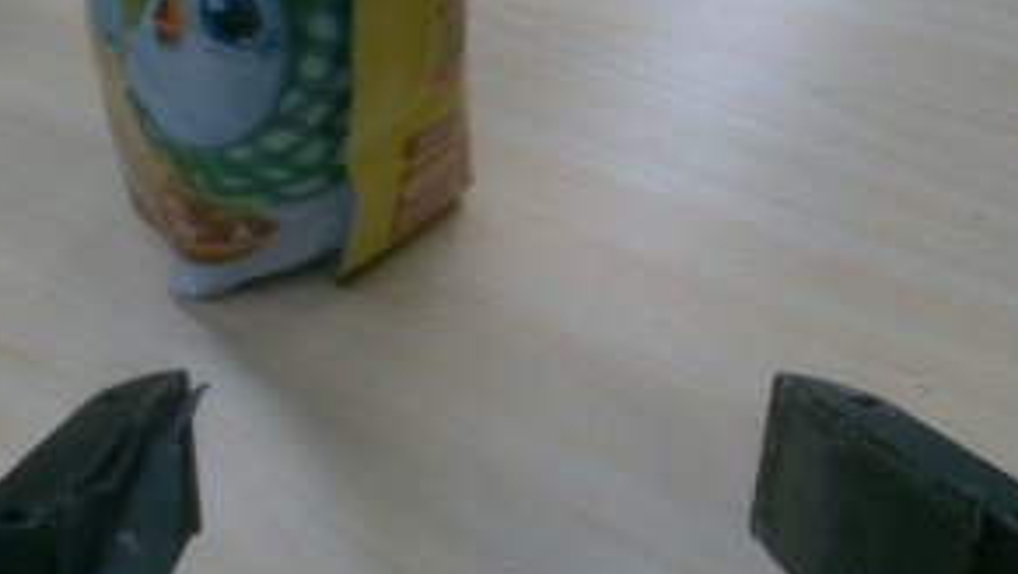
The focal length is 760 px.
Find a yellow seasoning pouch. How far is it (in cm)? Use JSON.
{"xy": [278, 43], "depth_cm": 11.5}
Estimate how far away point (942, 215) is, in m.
0.183
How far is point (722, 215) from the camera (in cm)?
18.7
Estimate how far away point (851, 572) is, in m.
0.077
